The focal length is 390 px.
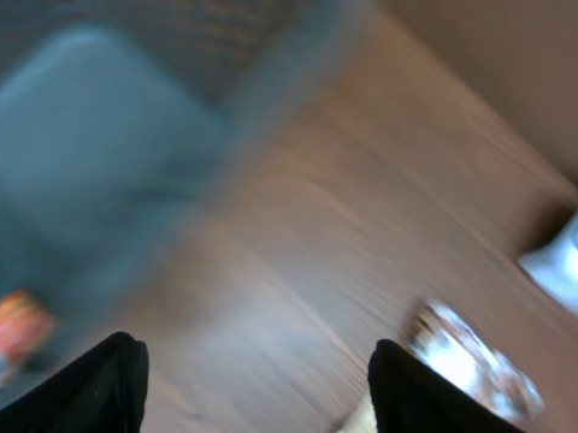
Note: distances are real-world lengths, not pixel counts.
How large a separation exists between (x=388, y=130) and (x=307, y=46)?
0.503ft

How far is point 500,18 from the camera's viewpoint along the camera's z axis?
1.595ft

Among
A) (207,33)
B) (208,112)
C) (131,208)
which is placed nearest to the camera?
(131,208)

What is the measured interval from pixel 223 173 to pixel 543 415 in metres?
0.484

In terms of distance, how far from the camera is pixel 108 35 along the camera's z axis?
41.3cm

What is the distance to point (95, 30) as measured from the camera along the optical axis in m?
0.406

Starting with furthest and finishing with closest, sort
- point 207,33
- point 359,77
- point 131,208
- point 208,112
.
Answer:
point 359,77 > point 207,33 > point 208,112 > point 131,208

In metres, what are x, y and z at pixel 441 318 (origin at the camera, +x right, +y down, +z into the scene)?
(0.183, 0.123, 0.489)

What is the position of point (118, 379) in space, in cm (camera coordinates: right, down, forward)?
(-3.7, 3.5, 8.1)

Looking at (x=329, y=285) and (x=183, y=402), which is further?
(x=329, y=285)

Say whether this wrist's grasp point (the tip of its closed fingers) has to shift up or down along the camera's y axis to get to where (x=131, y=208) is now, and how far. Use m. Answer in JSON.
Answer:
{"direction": "up", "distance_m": 0.042}

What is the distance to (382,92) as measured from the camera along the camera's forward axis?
0.532 metres

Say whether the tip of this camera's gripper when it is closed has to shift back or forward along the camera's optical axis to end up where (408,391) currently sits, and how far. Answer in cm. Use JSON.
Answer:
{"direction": "back", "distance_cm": 1.8}

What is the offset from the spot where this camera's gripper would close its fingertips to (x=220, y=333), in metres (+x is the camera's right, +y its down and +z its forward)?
(-0.066, 0.095, 0.329)

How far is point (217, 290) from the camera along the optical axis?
16.96 inches

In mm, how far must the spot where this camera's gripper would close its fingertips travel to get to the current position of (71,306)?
342

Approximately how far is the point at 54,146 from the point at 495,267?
54.2cm

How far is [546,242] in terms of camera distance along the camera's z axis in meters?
0.545

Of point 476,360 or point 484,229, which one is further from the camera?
point 484,229

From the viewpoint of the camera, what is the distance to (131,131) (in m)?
0.408

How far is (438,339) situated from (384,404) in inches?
17.17

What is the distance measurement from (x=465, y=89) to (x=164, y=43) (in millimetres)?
408

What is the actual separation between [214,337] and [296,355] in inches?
3.70

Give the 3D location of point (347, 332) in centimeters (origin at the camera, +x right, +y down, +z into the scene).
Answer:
(6.6, 13.4, 45.7)

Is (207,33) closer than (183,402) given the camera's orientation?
No

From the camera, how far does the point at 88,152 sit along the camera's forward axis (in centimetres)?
39.3

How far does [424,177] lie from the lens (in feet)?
1.713
